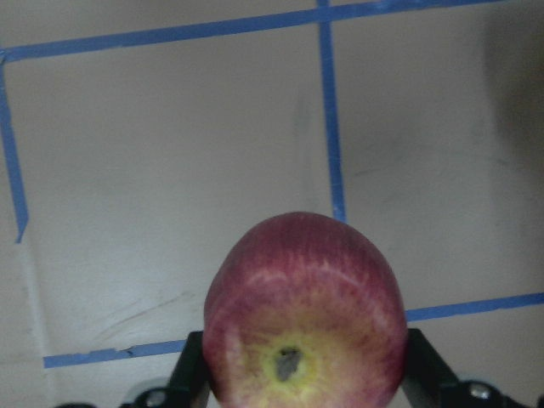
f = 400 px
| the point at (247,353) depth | 125 mm |
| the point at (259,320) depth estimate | 125 mm |
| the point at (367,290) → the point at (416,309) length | 220 mm |
